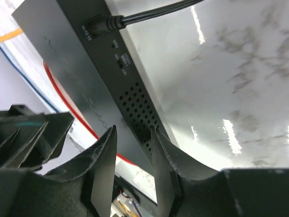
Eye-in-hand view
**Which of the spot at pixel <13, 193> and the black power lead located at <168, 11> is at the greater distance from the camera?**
black power lead located at <168, 11>

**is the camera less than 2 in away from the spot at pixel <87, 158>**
No

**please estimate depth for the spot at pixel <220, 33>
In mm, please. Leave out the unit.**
78

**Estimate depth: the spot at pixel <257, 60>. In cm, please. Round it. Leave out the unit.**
8

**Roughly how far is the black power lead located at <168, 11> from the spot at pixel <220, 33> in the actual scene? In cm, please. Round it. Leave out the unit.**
2

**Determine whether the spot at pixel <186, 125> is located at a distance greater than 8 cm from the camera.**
Yes

